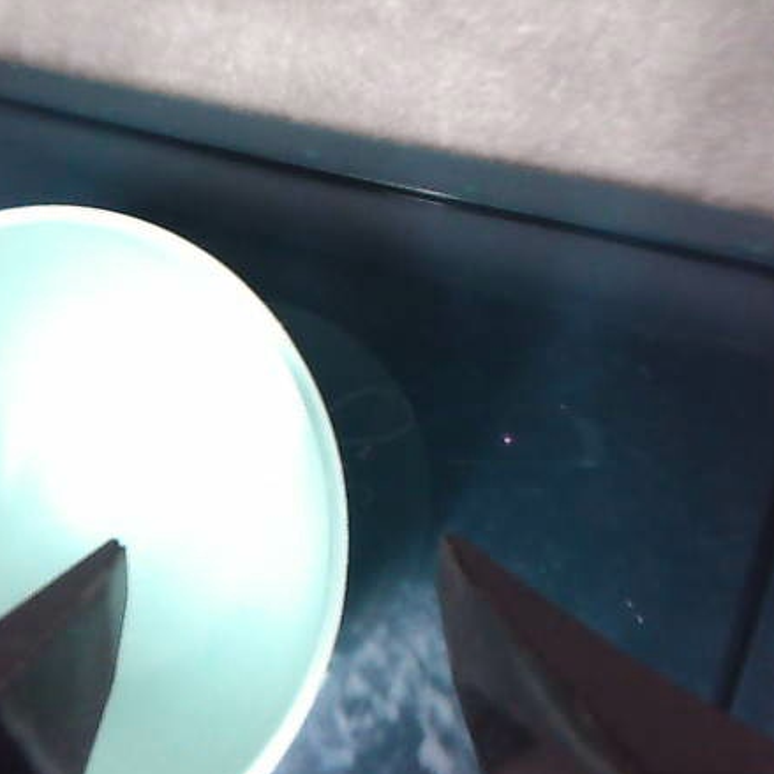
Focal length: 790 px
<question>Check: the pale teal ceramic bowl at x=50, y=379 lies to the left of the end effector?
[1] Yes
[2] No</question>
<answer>1</answer>
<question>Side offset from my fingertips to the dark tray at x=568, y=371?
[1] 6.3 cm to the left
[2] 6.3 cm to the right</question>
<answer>2</answer>
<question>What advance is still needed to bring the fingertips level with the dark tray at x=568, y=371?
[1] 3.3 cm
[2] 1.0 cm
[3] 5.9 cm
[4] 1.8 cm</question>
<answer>3</answer>
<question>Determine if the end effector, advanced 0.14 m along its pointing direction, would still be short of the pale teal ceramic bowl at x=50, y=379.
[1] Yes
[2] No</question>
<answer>2</answer>
